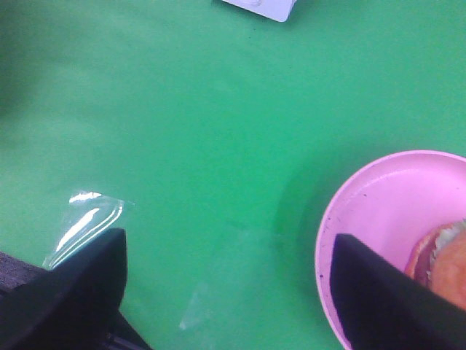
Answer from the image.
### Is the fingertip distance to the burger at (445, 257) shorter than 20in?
yes

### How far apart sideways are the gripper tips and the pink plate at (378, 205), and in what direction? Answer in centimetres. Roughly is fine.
right by 14cm

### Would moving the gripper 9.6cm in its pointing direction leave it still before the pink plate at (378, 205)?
yes

